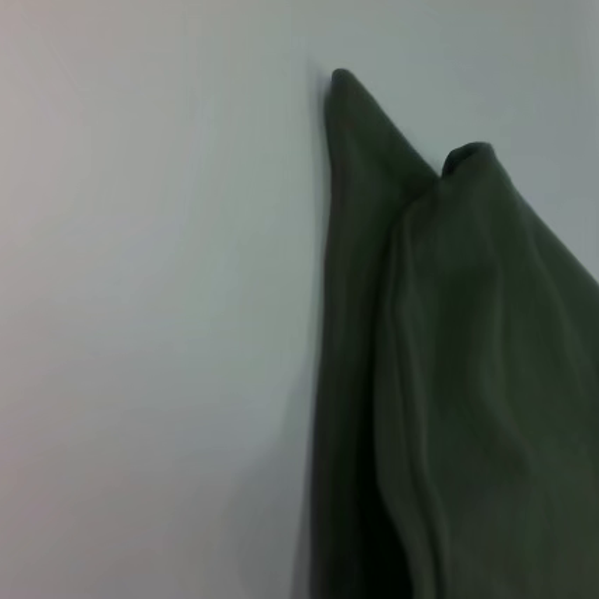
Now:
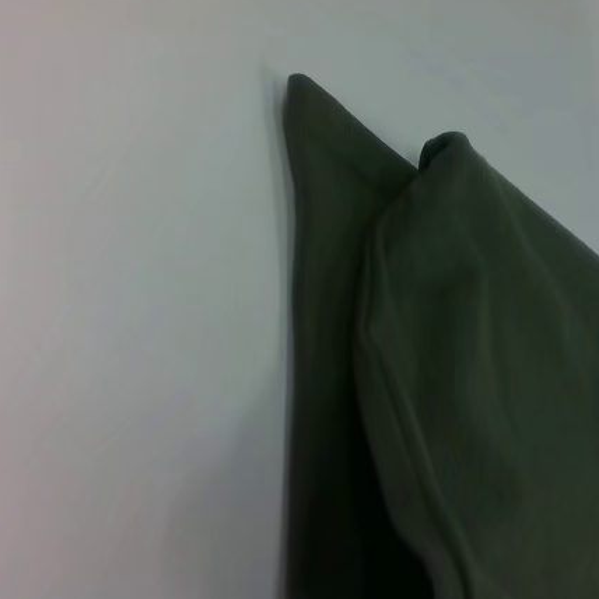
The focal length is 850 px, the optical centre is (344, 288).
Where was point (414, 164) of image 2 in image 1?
[438, 171]
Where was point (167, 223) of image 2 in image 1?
[219, 184]
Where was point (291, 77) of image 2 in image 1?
[336, 72]
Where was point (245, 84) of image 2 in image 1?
[293, 75]
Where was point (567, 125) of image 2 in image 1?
[569, 170]
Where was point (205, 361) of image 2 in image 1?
[245, 314]
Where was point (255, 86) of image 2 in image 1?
[301, 78]
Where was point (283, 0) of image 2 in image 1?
[329, 8]
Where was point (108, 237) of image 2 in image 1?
[169, 185]
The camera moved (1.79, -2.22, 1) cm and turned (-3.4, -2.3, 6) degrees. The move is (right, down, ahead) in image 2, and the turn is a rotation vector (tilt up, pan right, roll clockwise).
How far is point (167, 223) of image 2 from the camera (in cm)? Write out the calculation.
Same point in image 1: (219, 184)
Lens distortion: small
With the camera's turn undone = (219, 184) rotated by (3.4, 2.3, -6) degrees = (240, 145)
Parallax in y = 145 - 223 = -78 px
Pixels from centre = 145 - 288 = -143 px
Depth = (focal length * move down - pixels from centre * move ahead) / parallax = (850 * (-2.22) - (-143) * 1) / (-78) = (-1887 - (-143)) / (-78) = -1744 / (-78) = 22.4 cm
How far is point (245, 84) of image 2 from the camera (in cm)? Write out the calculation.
Same point in image 1: (293, 75)
Lens distortion: small
With the camera's turn undone = (293, 75) rotated by (3.4, 2.3, -6) degrees = (302, 26)
Parallax in y = 26 - 84 = -58 px
Pixels from centre = 26 - 288 = -262 px
Depth = (focal length * move down - pixels from centre * move ahead) / parallax = (850 * (-2.22) - (-262) * 1) / (-58) = (-1887 - (-262)) / (-58) = -1625 / (-58) = 28.0 cm
